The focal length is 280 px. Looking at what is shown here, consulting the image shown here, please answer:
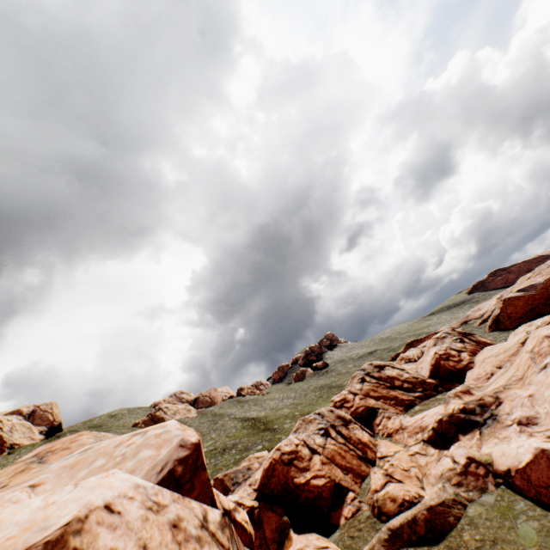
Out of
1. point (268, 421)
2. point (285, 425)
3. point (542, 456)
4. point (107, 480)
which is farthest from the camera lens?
point (268, 421)

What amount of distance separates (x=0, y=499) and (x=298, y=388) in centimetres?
7512

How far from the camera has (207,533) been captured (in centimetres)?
782

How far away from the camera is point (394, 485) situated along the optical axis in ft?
76.8

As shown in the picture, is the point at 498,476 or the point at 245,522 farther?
the point at 498,476

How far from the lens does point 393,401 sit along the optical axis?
40.2m

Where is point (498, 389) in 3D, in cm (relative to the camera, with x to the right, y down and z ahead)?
(2274, 1166, 2794)

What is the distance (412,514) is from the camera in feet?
65.4

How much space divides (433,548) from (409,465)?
860 cm

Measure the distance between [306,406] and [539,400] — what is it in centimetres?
4372

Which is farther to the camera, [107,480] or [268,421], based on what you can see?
[268,421]

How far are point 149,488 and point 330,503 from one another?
79.8 feet

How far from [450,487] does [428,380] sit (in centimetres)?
2280

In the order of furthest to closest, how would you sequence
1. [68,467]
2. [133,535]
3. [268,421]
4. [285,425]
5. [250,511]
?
[268,421] > [285,425] > [250,511] > [68,467] > [133,535]

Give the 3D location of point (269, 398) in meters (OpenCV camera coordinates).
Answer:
(-1.58, 34.87, 77.75)

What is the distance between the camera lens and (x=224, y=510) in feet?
43.9

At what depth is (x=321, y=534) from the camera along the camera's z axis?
23234 mm

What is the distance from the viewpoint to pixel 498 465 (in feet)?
68.0

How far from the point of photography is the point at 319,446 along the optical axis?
29.8 meters

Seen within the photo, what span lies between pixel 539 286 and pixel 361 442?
150 feet

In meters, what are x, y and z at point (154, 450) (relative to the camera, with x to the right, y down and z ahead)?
(-5.39, 7.84, 12.27)

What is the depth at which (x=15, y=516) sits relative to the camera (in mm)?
6328
